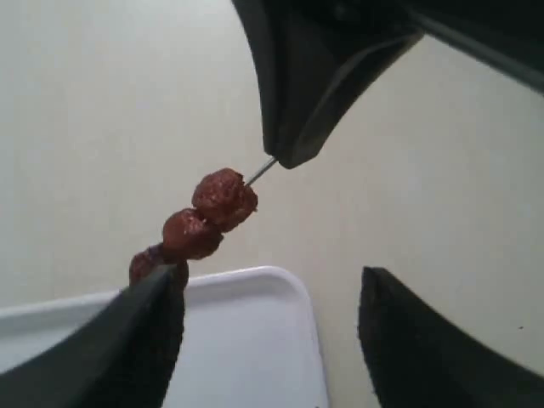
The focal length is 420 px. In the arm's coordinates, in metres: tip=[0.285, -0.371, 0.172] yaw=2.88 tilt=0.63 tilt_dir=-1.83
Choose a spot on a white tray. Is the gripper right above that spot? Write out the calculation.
White tray: pixel (250, 354)
Where the gripper would land: (273, 298)
Error right in the picture ≈ -0.016 m
Error up in the picture ≈ -0.036 m
Picture right, in the arm's axes = (cos(yaw), sin(yaw)) = (cos(2.88), sin(2.88)) = (-0.966, 0.259)
Picture up, in the arm's axes = (-sin(yaw), cos(yaw)) = (-0.259, -0.966)
Move = error right × picture right + error up × picture up = -0.016 × (-0.966, 0.259) + (-0.036) × (-0.259, -0.966) = (0.025, 0.031) m
Goal = tip + move = (0.285, -0.371) + (0.025, 0.031) = (0.310, -0.340) m
Length of the move = √(0.025² + 0.031²) = 0.040 m
Lined up (within 0.02 m)? 0.040 ≥ 0.02, so no
